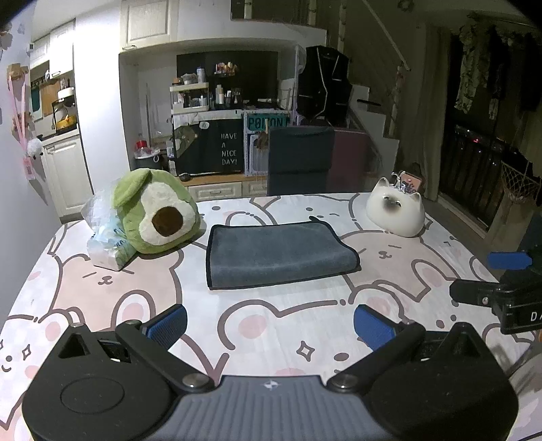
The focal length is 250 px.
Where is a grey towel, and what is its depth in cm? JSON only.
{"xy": [279, 254], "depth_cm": 52.0}
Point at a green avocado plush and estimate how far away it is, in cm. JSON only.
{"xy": [158, 210], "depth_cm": 49.1}
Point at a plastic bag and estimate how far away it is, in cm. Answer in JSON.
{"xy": [105, 237], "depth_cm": 44.2}
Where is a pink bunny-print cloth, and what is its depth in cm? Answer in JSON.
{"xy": [257, 315], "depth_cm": 40.8}
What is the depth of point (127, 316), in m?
0.384
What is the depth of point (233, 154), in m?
2.132
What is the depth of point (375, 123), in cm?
208.8
